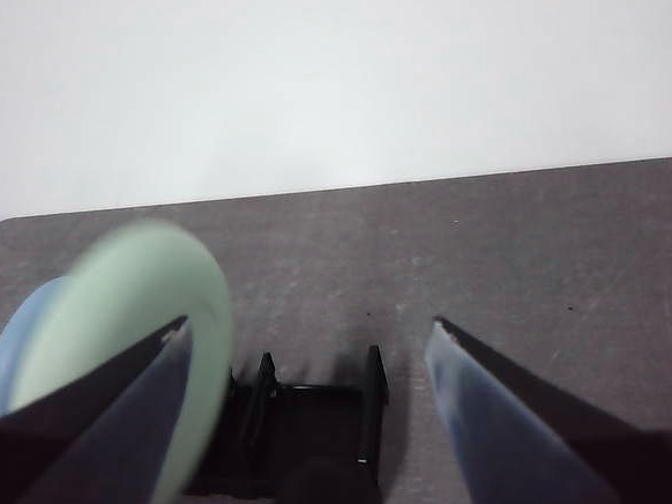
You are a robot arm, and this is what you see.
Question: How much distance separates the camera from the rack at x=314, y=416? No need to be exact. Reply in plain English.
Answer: The camera sees the rack at x=314, y=416 at a depth of 54 centimetres.

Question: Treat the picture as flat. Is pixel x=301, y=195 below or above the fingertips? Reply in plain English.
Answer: Pixel x=301, y=195 appears above the fingertips in the picture.

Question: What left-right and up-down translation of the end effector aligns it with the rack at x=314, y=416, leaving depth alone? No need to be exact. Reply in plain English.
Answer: The planar move that aligns the end effector with the rack at x=314, y=416 is 0 centimetres right and 30 centimetres down.

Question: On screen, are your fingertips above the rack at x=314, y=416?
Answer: Yes.

